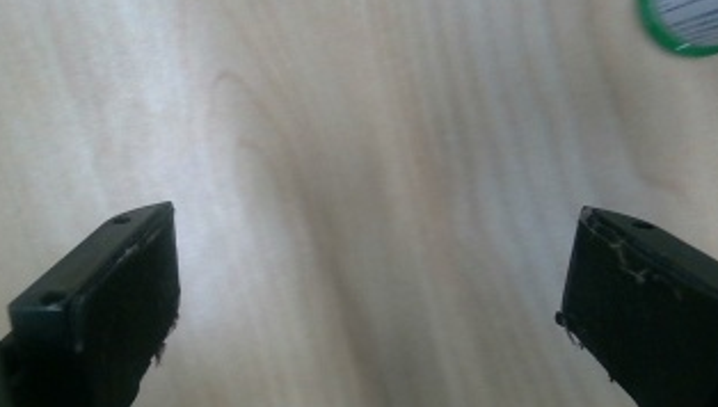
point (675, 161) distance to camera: 6.5 in
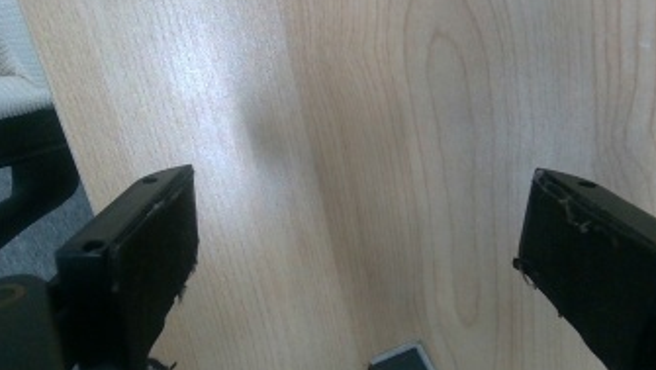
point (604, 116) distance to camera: 5.4 in
